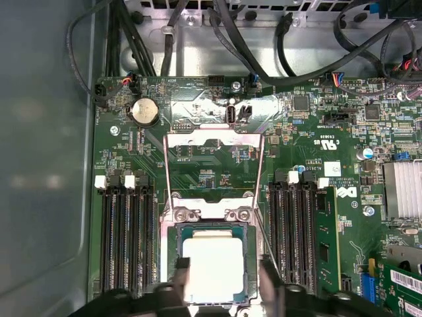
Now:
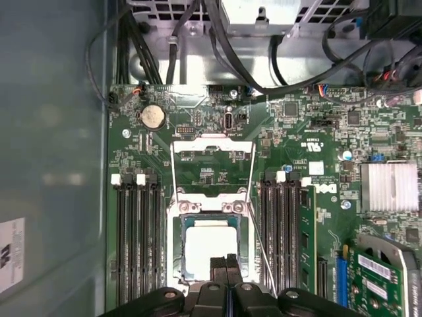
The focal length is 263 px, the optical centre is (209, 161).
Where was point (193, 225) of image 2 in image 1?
[191, 236]
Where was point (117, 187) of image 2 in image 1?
[101, 191]
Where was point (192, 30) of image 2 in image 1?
[190, 20]
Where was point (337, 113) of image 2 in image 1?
[354, 107]
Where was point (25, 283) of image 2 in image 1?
out of view
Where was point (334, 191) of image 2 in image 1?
[354, 195]
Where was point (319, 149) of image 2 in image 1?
[335, 147]
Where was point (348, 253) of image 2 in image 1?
[376, 269]
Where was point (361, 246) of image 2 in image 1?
[392, 259]
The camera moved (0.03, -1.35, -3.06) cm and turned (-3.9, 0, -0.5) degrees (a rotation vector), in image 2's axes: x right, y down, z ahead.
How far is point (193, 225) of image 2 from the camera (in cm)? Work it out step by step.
Same point in image 1: (191, 236)
Lens distortion: small
Without the rotation = (191, 236) rotated by (3.9, 0, 0.5) degrees = (191, 217)
Shift in y = 217 - 225 = -8 px, too small to triangulate
Estimated depth ≈ 22.2 cm
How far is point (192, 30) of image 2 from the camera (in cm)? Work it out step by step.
Same point in image 1: (190, 20)
Lens distortion: small
Without the rotation = (190, 20) rotated by (3.9, 0, 0.5) degrees = (191, -4)
Shift in y = -4 - 30 = -34 px
Pixels from centre = -4 - 161 = -165 px
Depth = (focal length * move down - pixels from centre * move ahead) / shift = (263 * (-1.35) - (-165) * (-3.06)) / (-34) = (-355.05 - 504.9) / (-34) = -859.95 / (-34) = 25.3 cm
